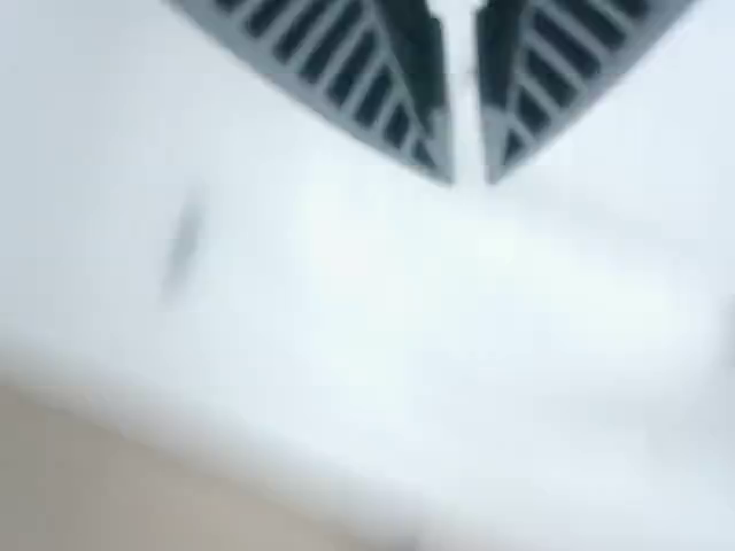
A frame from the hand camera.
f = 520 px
the surface at (139, 266) distance to camera (centimeters) = 34.2
depth of the surface at (455, 479) (centimeters) = 30.8
range to the surface at (368, 489) (centimeters) = 31.1
the surface at (139, 245) observed depth (centimeters) = 34.4
range to the surface at (237, 410) (centimeters) = 32.3
camera depth of the surface at (200, 385) (centimeters) = 32.7
depth reading for the surface at (245, 371) (centimeters) = 32.7
